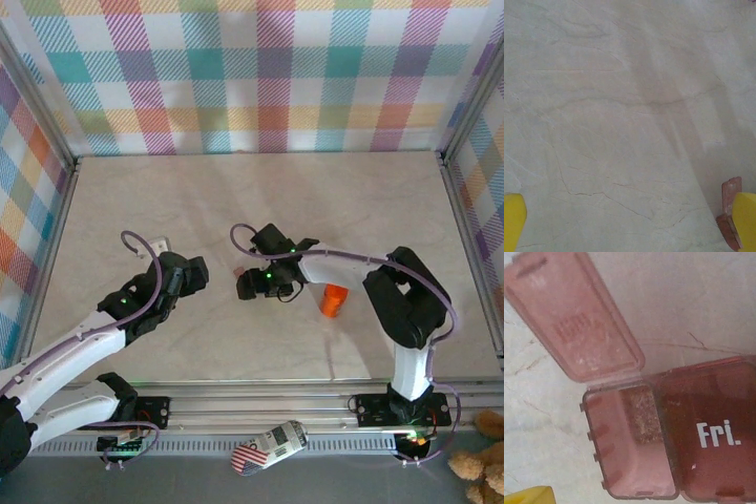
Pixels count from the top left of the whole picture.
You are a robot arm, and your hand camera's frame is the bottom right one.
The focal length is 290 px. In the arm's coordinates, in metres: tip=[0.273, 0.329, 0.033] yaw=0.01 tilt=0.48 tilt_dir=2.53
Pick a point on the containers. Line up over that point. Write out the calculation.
Containers: pixel (723, 434)
Spot straight below the gripper: (672, 473)
Gap right in the picture: about 0.022 m
Gap up in the picture: about 0.027 m
Picture right, in the arm's axes = (cos(yaw), sin(yaw)) = (cos(0.01), sin(0.01)) = (1.000, 0.010)
Picture up, in the arm's axes = (-sin(yaw), cos(yaw)) = (-0.010, 1.000)
Move = gap right * picture right + gap up * picture up = 0.022 * (1.000, 0.010) + 0.027 * (-0.010, 1.000) = (0.022, 0.027) m
New position = tip + move = (0.273, 0.329) + (0.022, 0.027) = (0.295, 0.356) m
Distance to move = sqrt(0.022^2 + 0.027^2) = 0.035 m
Lined up already (within 0.02 m)? 0.035 >= 0.02, so no
